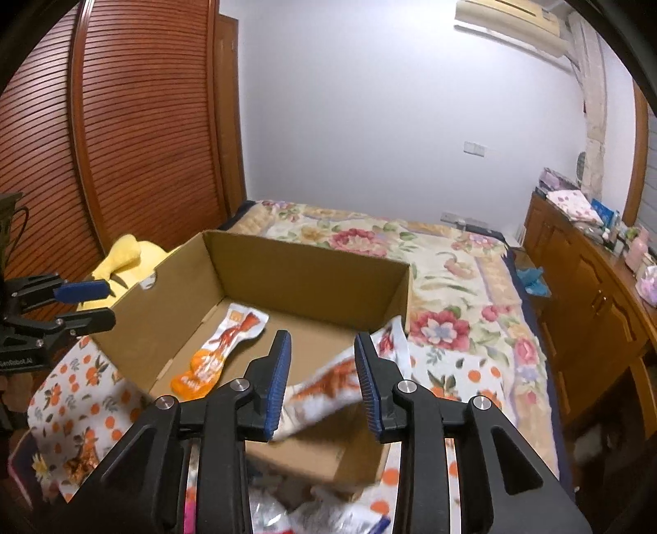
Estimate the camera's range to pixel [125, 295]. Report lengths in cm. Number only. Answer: 23.0
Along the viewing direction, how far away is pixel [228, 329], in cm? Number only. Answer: 33.3
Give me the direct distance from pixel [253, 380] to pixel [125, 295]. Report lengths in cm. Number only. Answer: 25.3
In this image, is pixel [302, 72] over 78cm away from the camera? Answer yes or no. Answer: yes
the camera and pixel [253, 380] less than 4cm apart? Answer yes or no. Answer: no
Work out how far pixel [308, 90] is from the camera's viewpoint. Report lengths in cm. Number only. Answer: 157.4
